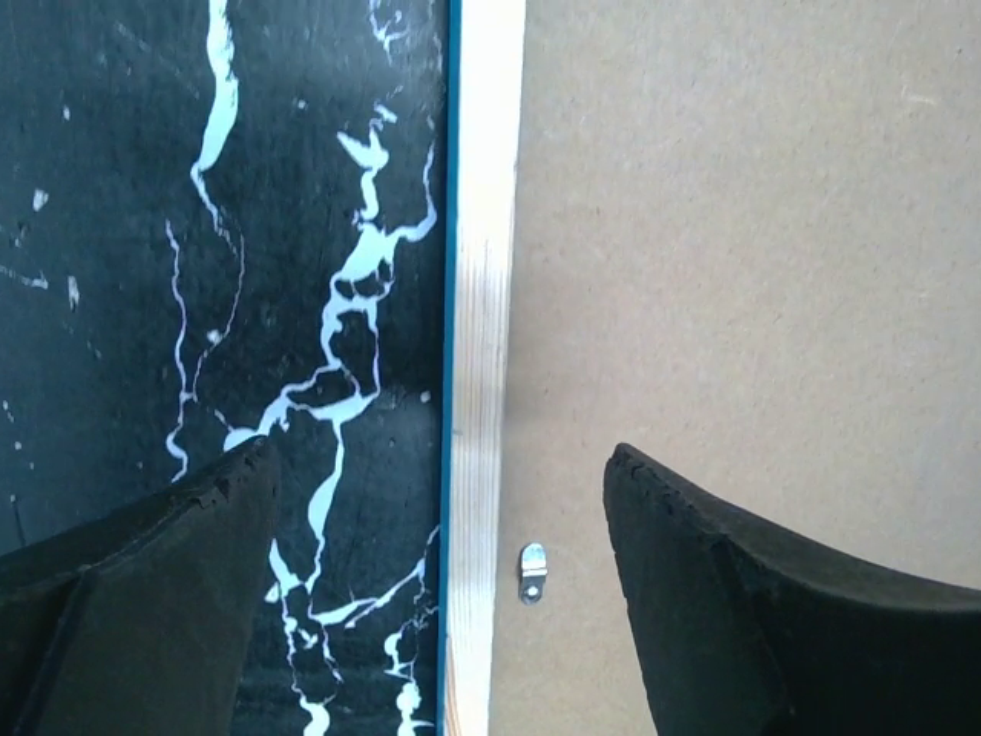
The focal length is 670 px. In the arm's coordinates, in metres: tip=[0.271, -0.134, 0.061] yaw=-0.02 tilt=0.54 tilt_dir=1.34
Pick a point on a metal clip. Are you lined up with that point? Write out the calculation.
Metal clip: pixel (532, 571)
Where the gripper would land: (422, 380)
Error right in the picture ≈ 0.035 m
Error up in the picture ≈ -0.064 m
Picture right, in the arm's axes = (cos(yaw), sin(yaw)) = (cos(-0.02), sin(-0.02)) = (1.000, -0.020)
Picture up, in the arm's axes = (-sin(yaw), cos(yaw)) = (0.020, 1.000)
Move = error right · picture right + error up · picture up = 0.035 · (1.000, -0.020) + (-0.064) · (0.020, 1.000) = (0.034, -0.065) m
Goal = tip + move = (0.271, -0.134) + (0.034, -0.065) = (0.305, -0.199) m
Length of the move = √(0.034² + (-0.065)²) = 0.073 m
Lined up (within 0.02 m)? 0.073 ≥ 0.02, so no
